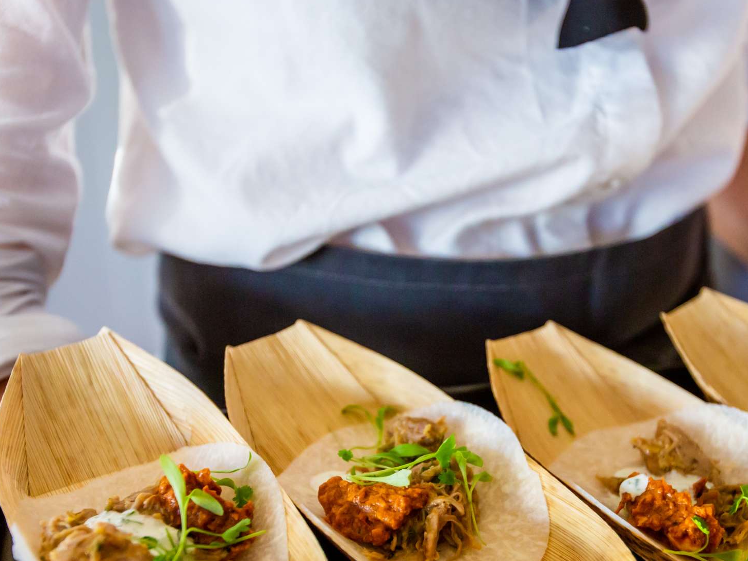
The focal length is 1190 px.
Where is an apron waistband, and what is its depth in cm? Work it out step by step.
Pixel: (437, 301)
Endpoints: (162, 316), (704, 279)
Apparent size = sqrt((704 - 162)^2 + (316 - 279)^2) = 543 px
Actual size ≈ 27.9 cm
Depth = focal length * actual size / apparent size = 1190 * 27.9 / 543 = 61.1 cm
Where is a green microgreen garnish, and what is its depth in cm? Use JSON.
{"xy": [743, 557], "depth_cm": 48.1}
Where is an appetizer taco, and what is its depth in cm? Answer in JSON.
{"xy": [160, 549], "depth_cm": 45.3}
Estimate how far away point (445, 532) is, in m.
0.492
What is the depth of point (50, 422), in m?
0.513
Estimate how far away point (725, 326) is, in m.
0.625
